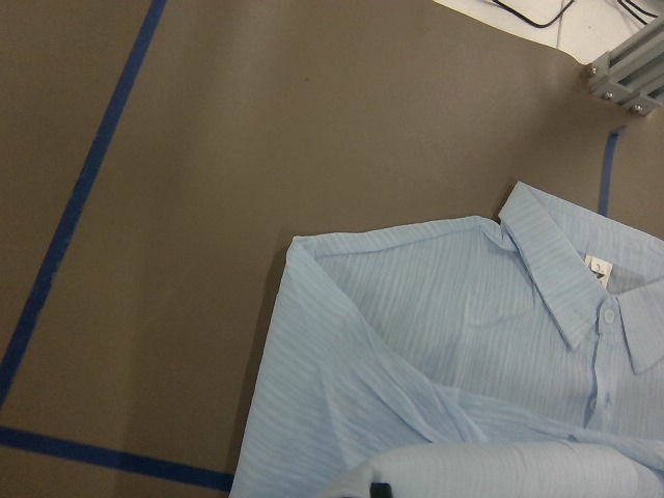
1. Of the two, the point at (x=86, y=273) and the point at (x=354, y=109), which is closest to the camera?
point at (x=86, y=273)
